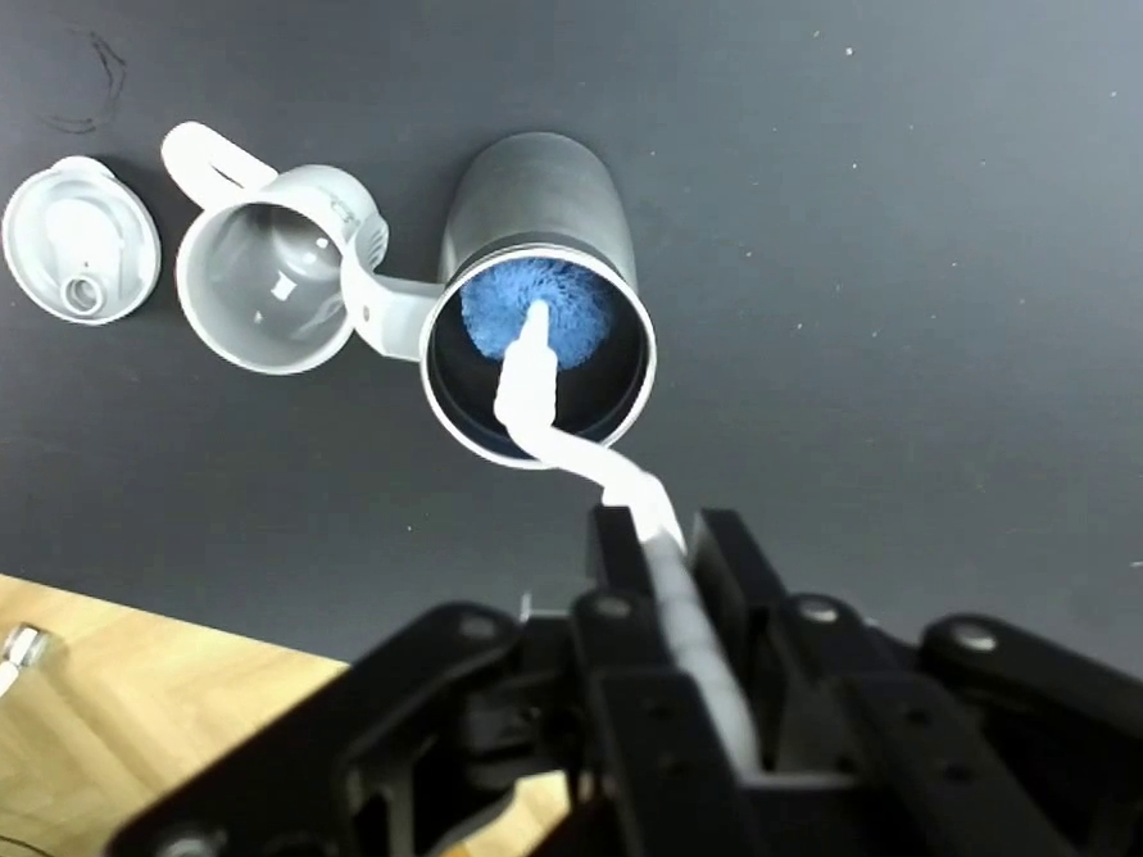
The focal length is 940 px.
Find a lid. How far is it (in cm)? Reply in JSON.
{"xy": [78, 232], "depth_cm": 53.8}
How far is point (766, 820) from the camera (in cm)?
9.1
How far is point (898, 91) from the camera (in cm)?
50.4
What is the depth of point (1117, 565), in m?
0.639
